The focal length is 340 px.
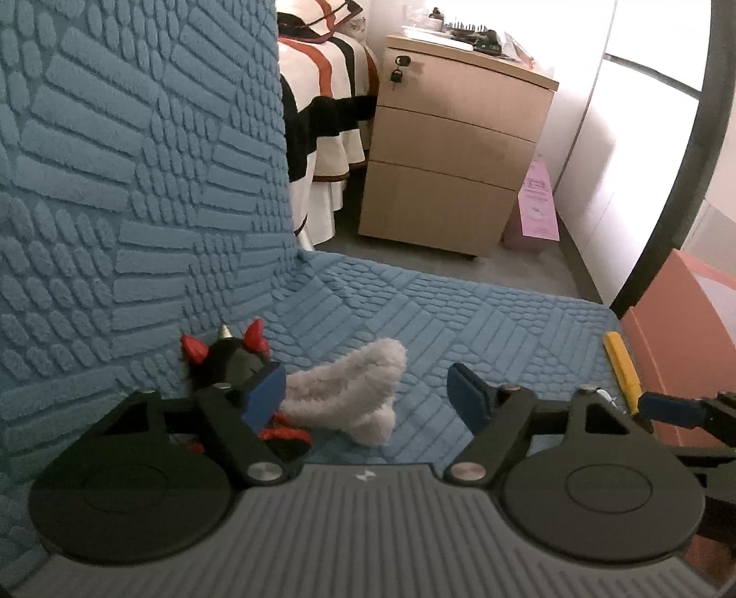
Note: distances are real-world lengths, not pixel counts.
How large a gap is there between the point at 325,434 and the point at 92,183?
199 millimetres

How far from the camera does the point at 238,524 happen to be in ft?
0.142

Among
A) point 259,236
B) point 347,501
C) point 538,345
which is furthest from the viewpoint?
point 538,345

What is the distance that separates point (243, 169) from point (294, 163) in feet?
0.585

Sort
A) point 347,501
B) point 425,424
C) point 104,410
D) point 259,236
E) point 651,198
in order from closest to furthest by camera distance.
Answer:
1. point 347,501
2. point 104,410
3. point 425,424
4. point 259,236
5. point 651,198

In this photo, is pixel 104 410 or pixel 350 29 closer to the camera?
pixel 104 410

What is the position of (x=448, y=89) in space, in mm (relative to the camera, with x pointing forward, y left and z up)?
(664, -182, 446)

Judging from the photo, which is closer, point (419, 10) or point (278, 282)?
point (278, 282)

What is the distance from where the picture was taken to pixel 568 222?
3.686ft

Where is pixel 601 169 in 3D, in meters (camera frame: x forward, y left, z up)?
(0.906, -0.785, 0.394)

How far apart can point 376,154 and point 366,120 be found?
0.311 ft

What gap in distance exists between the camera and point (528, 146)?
72.8 centimetres

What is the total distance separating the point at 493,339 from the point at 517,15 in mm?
1152

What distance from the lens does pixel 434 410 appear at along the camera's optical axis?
0.236 m

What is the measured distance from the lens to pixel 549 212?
1033mm

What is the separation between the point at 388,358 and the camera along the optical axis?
166 mm

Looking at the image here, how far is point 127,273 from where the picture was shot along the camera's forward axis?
0.409 feet

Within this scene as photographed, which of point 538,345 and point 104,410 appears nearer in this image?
point 104,410

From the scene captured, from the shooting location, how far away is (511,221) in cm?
106.5

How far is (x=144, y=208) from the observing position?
0.420 feet

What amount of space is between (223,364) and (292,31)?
0.641 m

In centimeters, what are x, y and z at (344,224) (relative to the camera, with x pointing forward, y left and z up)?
(103.4, 7.0, 19.1)

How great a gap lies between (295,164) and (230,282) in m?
0.209
